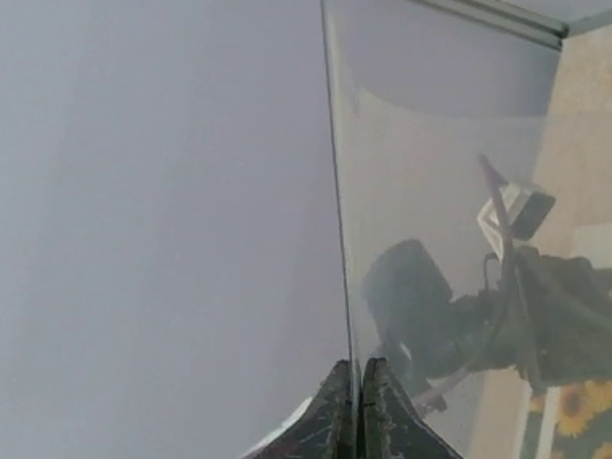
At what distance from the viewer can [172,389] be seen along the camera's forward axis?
35.04 inches

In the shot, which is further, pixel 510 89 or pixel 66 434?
pixel 510 89

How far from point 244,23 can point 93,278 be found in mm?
358

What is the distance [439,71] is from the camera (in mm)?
927

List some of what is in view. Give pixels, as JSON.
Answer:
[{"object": "clear sheet", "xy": [456, 199]}]

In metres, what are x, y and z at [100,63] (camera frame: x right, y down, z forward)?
(-0.234, -0.190, 0.842)

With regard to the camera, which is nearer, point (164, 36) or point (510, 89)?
point (164, 36)

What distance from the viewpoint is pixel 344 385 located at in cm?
11.8

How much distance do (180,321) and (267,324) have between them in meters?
0.109

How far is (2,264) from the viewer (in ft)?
2.751

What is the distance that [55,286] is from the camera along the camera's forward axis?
2.795ft

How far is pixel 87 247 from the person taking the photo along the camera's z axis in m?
0.856

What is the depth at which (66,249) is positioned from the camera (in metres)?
0.851

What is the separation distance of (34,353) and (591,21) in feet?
2.590

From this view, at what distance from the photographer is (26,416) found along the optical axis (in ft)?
2.812

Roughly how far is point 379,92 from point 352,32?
8.2cm

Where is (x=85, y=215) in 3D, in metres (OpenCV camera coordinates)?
(-0.256, -0.015, 0.852)
